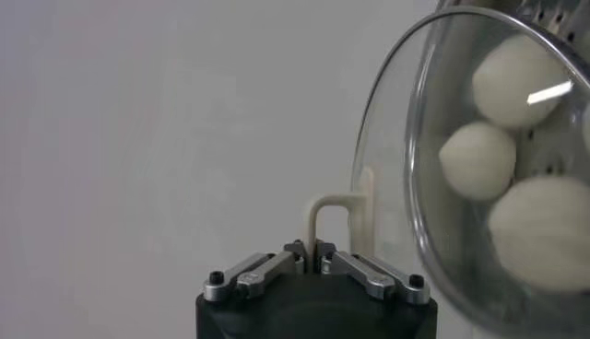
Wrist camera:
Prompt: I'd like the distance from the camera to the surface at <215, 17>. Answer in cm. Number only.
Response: 53.5

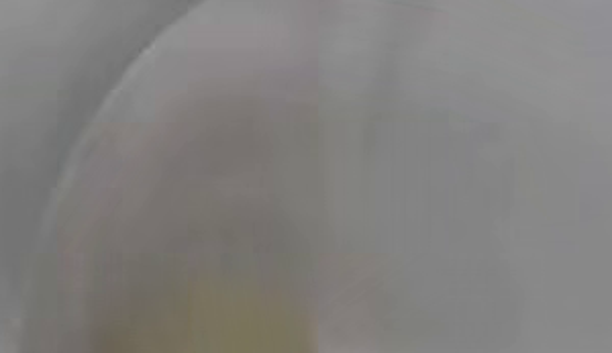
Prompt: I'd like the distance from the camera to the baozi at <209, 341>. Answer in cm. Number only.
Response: 23.5

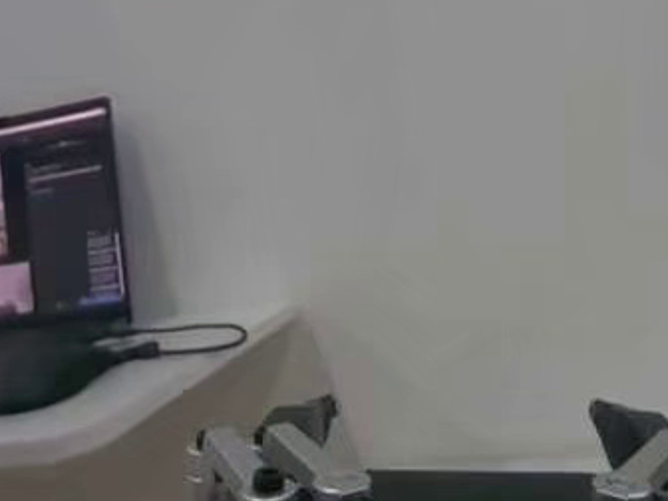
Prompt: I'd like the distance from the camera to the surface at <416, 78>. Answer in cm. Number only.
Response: 66.6

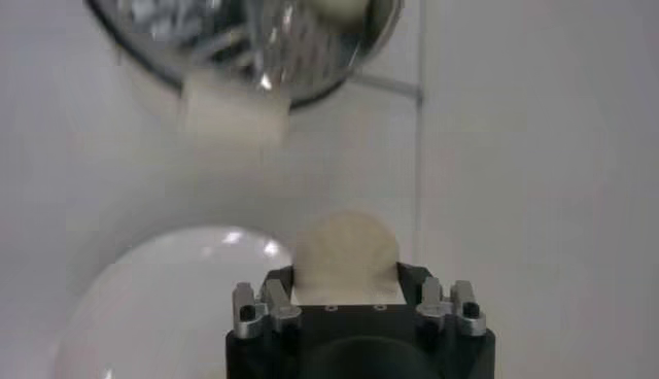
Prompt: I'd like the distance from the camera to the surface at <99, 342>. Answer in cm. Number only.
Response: 37.6

